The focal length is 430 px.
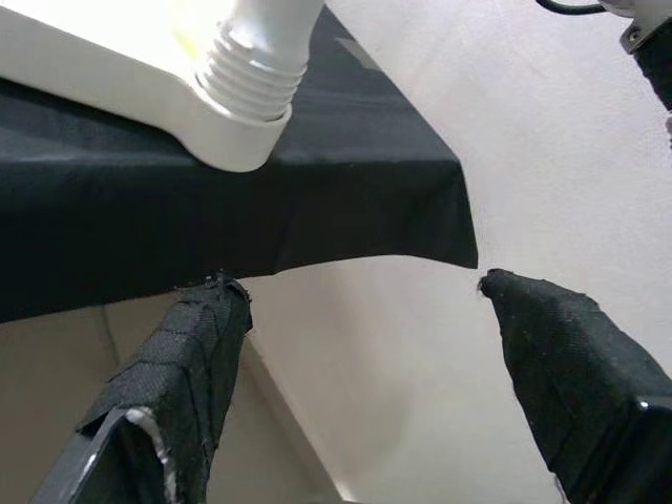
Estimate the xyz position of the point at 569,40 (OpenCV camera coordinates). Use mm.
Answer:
(238, -215, 434)

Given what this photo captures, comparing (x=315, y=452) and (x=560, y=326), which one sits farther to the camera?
(x=315, y=452)

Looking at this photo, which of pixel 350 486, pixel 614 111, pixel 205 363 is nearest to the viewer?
pixel 205 363

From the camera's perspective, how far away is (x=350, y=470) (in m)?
0.95

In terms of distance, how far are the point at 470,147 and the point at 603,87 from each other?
0.15 m

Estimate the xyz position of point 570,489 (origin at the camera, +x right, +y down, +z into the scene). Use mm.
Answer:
(39, 40, 70)

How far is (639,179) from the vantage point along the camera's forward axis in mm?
415

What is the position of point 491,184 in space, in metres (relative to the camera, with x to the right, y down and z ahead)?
(0.189, -0.081, 0.523)

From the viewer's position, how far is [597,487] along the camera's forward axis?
0.219 feet

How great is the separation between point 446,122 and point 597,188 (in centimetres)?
20.0

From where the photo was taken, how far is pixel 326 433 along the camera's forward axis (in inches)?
38.59

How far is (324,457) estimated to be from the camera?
1010 millimetres

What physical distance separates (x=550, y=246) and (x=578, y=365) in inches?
18.35

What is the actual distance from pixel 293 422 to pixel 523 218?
76.1 centimetres

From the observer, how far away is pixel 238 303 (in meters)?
0.10

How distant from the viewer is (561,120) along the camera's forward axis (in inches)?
17.91

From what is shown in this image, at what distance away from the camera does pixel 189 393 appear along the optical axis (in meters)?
0.07

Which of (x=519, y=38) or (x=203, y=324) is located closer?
(x=203, y=324)

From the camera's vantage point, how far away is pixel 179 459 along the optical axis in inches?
2.63

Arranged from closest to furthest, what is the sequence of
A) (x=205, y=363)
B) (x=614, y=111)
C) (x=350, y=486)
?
(x=205, y=363), (x=614, y=111), (x=350, y=486)

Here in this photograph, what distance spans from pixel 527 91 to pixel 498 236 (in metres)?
0.17
